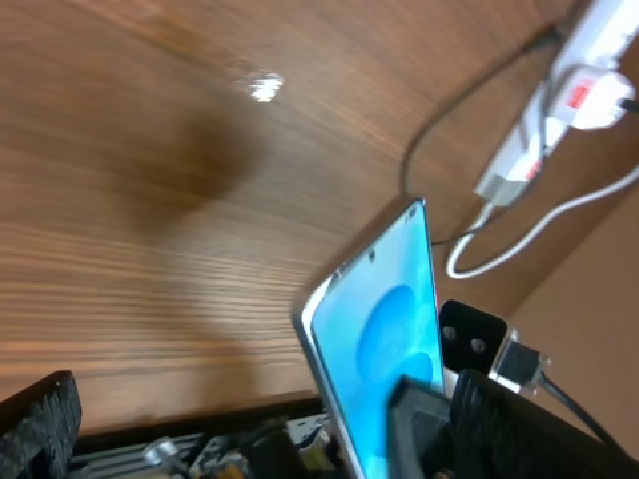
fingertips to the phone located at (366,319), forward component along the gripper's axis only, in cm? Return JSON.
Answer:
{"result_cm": 5.5}
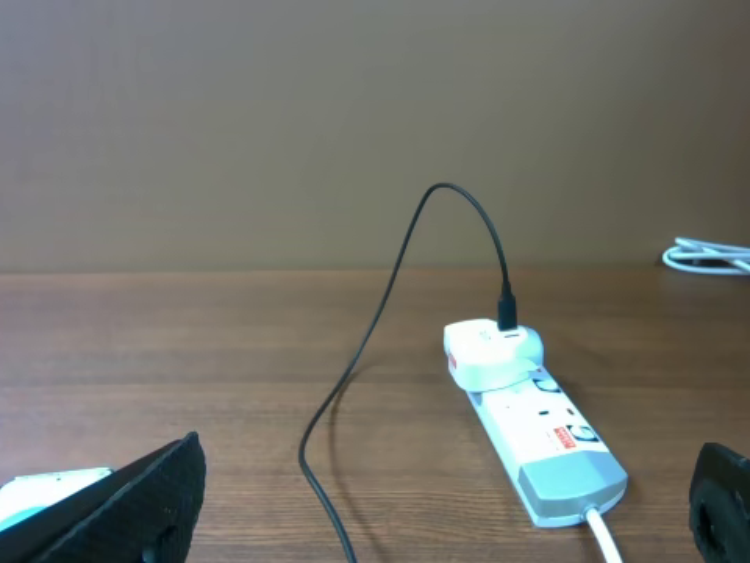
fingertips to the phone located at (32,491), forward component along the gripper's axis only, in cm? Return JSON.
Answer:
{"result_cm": 15.4}
